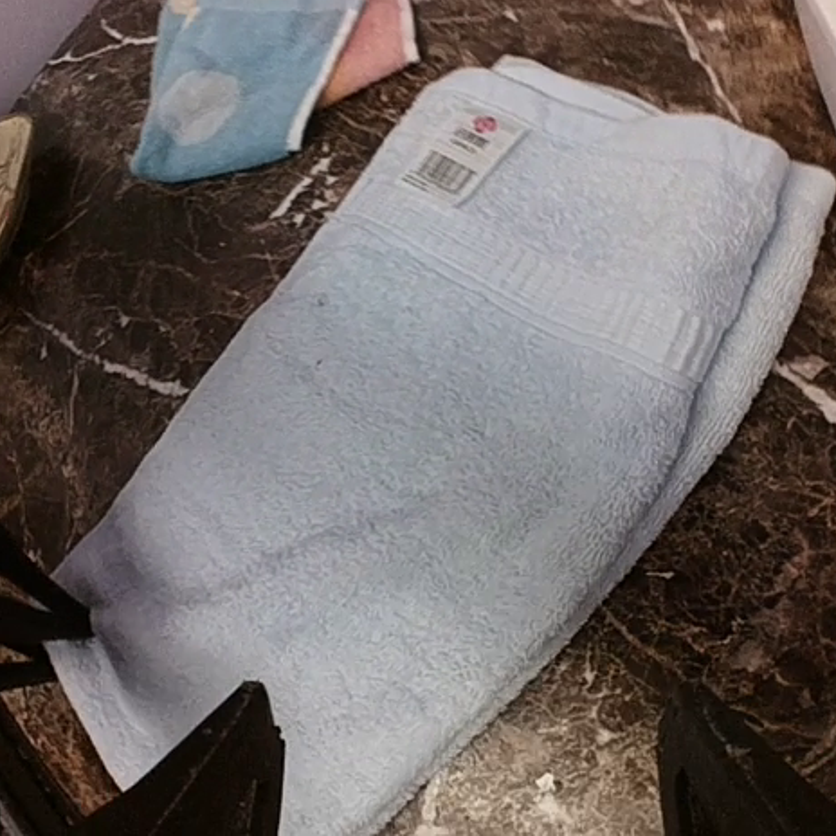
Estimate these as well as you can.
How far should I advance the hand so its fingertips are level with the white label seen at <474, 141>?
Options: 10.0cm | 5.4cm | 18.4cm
18.4cm

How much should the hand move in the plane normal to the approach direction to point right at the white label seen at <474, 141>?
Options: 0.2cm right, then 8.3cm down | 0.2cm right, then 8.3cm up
0.2cm right, then 8.3cm up

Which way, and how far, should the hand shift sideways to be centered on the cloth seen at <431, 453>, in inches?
0.5in left.

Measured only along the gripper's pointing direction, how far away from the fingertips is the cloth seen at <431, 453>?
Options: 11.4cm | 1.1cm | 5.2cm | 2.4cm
11.4cm

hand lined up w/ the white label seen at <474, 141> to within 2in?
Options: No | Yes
No

